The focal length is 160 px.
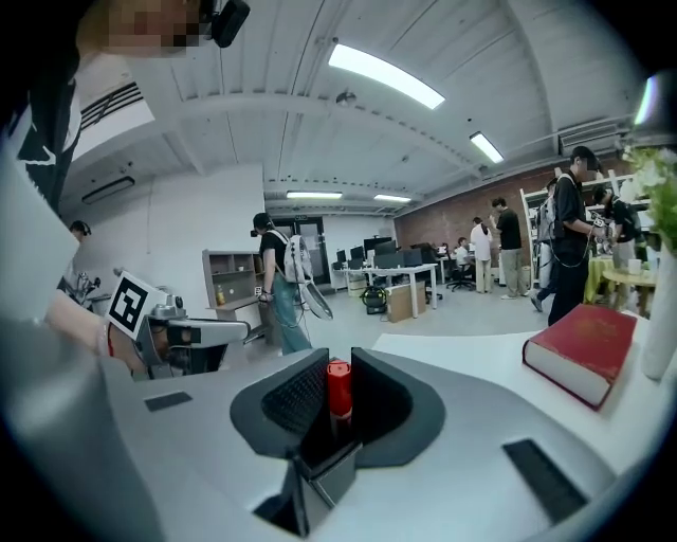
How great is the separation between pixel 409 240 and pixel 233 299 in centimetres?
511.9

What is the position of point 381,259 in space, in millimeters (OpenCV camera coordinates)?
(750, -179, 2753)

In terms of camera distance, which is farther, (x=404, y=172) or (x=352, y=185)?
(x=352, y=185)

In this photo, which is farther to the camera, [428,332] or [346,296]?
[346,296]

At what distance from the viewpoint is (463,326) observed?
1.67 metres

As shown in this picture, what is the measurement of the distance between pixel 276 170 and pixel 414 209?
4.08 meters

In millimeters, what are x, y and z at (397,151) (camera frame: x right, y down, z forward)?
(1088, -2199, 2483)

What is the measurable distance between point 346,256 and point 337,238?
0.58 metres

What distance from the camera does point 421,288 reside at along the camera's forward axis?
2324 mm

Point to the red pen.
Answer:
[336, 389]

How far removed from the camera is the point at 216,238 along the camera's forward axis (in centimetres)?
203.9

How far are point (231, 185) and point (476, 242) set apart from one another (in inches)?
176.79

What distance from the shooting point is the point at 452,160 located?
2.36 m

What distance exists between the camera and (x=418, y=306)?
7.601 ft

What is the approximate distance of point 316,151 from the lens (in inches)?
91.46

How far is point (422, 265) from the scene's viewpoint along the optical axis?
95.76 inches

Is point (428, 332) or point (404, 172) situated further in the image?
point (404, 172)

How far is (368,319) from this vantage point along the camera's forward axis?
2.56 meters
